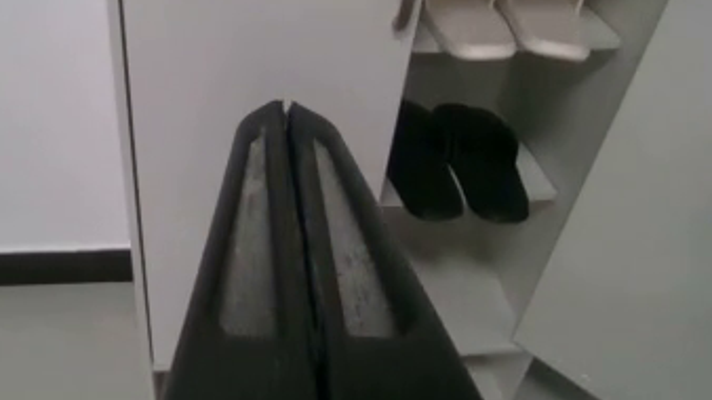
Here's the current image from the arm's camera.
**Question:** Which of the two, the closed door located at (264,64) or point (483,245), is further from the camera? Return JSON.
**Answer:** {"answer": "point (483,245)"}

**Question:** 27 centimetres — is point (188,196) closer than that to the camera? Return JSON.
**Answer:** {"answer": false}

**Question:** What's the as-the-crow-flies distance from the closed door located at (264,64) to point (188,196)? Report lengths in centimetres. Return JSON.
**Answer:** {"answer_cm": 15.7}

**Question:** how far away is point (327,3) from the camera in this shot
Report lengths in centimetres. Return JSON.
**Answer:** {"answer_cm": 53.6}

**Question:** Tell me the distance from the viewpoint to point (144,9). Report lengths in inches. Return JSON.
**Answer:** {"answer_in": 19.4}

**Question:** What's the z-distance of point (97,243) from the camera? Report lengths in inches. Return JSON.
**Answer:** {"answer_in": 40.1}

